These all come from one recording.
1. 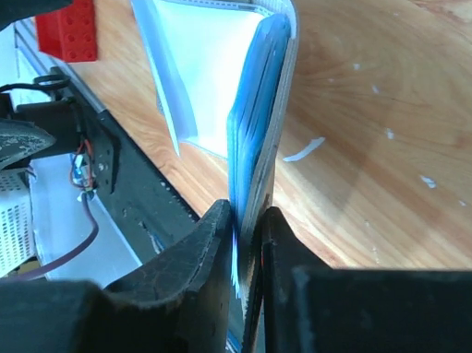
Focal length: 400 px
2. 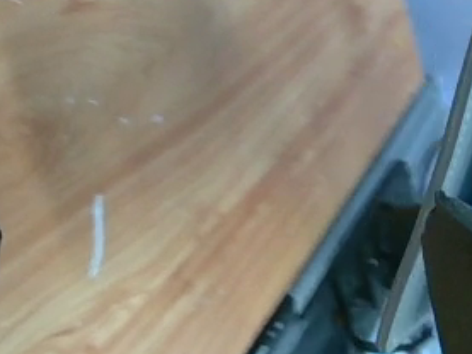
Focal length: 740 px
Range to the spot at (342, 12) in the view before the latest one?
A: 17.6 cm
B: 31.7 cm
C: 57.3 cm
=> A: 17.6 cm
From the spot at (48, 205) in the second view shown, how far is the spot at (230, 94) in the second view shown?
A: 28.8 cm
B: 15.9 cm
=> B: 15.9 cm
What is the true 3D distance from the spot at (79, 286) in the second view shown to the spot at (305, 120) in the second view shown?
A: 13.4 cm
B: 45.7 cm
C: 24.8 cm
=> C: 24.8 cm
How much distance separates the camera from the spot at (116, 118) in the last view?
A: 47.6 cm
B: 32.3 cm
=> B: 32.3 cm
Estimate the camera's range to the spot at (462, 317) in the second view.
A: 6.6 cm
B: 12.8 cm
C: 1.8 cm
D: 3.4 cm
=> B: 12.8 cm
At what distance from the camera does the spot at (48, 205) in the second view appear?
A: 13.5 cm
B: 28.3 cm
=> B: 28.3 cm
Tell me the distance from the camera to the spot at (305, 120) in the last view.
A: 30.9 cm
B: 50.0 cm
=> B: 50.0 cm
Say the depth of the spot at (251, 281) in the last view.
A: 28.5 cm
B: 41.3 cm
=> B: 41.3 cm
